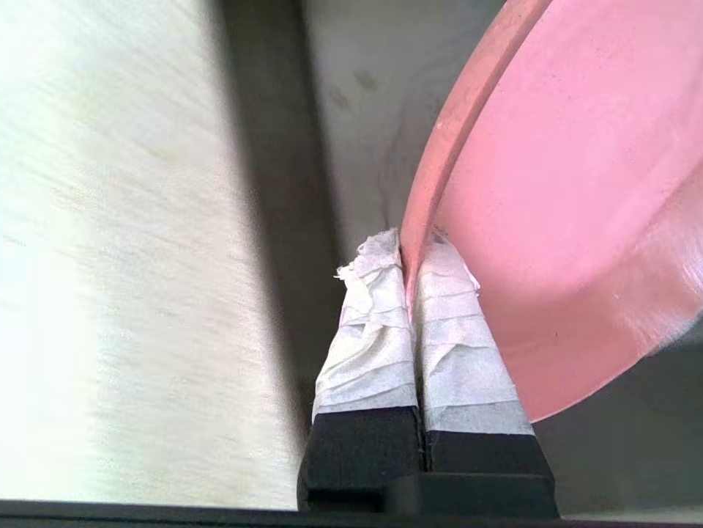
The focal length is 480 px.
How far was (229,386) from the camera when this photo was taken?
0.894 ft

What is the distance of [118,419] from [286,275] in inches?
5.35

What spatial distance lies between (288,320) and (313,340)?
5.3cm

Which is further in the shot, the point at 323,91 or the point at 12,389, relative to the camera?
the point at 323,91

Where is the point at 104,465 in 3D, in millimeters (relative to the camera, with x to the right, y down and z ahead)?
(-157, 128, 299)

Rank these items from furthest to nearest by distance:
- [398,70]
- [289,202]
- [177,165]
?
[398,70] → [289,202] → [177,165]

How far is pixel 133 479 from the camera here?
0.30 m

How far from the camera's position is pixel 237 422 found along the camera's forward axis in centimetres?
28.1

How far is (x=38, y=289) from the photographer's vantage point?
0.856 feet

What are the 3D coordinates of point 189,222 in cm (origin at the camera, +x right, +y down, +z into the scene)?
(-8.4, -2.1, 24.6)

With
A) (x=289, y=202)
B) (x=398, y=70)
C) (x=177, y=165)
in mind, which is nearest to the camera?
(x=177, y=165)

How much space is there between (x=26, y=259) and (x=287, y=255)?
14.1 centimetres

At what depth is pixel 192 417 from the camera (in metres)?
0.28

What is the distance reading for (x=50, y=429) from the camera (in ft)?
0.97

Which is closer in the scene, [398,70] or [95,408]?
[95,408]

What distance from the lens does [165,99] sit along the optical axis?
0.764 ft

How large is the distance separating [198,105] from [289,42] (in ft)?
0.55

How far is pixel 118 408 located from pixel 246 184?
16.1 cm

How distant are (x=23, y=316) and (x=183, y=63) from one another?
6.63 inches

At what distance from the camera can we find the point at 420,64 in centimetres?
41.9

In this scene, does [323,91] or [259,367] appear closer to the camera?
[259,367]

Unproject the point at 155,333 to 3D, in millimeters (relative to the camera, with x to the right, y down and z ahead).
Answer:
(-109, 38, 263)

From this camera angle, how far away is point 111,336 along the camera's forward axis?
0.873 ft
